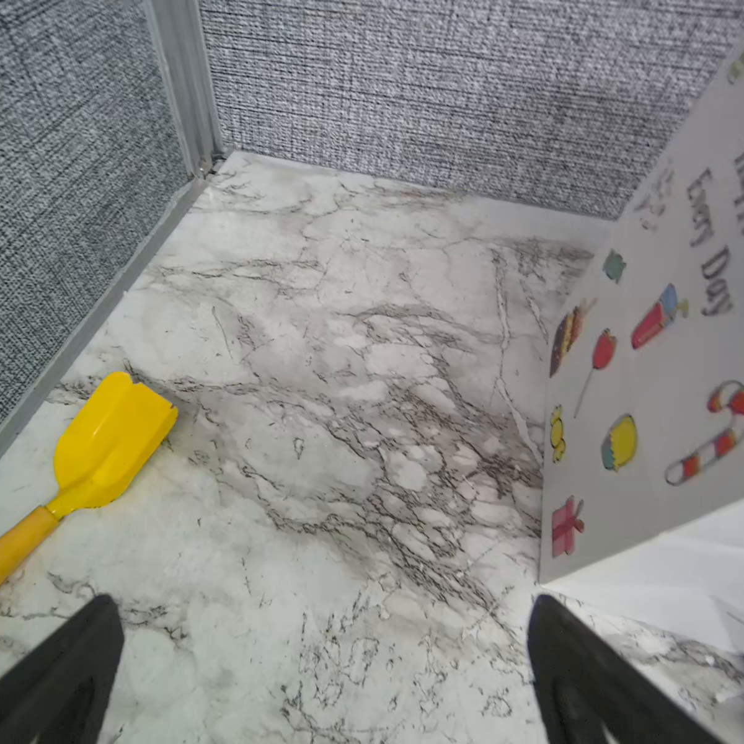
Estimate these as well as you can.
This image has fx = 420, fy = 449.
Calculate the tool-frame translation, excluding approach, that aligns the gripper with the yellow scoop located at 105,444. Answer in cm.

15.1 to the left / 8.3 down

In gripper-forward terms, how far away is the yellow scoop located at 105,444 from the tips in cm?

18.7

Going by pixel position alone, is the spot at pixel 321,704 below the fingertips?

yes

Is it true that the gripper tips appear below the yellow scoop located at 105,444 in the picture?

yes

